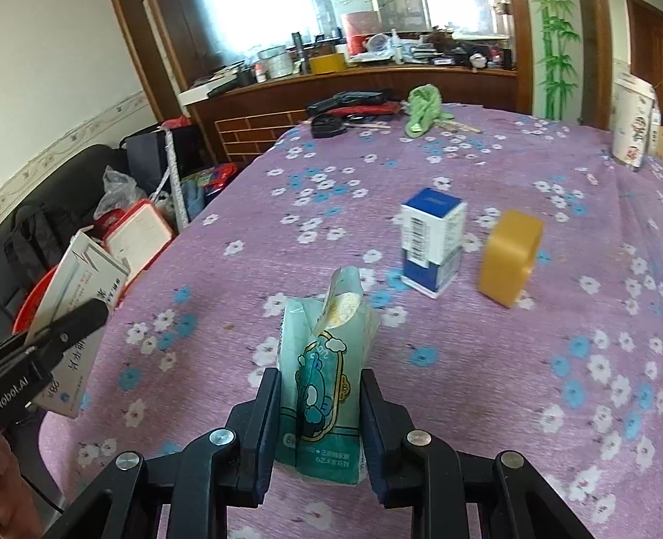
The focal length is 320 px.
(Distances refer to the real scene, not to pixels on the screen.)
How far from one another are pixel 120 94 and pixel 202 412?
172.7cm

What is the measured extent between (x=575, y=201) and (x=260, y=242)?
0.41m

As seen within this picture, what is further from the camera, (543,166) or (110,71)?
(110,71)

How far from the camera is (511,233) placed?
0.651 feet

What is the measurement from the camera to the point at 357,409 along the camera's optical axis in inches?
3.81

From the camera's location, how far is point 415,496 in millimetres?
59

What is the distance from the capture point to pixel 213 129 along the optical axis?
1152mm

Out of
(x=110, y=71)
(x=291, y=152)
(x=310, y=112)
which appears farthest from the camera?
(x=110, y=71)

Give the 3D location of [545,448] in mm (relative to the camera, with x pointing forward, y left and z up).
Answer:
(141, -139, -108)

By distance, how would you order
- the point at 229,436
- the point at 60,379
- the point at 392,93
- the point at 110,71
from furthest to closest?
1. the point at 110,71
2. the point at 392,93
3. the point at 60,379
4. the point at 229,436

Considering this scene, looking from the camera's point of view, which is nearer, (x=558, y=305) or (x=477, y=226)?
(x=558, y=305)

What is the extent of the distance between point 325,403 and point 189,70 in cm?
142.6

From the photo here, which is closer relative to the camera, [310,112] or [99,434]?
[99,434]

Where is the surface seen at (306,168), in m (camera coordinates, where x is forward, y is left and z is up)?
(0.478, 0.039, 0.160)

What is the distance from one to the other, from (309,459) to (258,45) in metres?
1.34

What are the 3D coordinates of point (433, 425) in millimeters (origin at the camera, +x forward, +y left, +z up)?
(173, -66, -97)

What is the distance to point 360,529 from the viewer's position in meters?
0.13

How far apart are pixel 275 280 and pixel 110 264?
0.16m

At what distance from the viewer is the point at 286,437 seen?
0.315 feet

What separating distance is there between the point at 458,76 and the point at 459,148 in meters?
0.40

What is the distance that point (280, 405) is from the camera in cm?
10.0

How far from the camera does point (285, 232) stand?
35.4cm

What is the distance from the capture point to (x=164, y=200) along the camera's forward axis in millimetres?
966
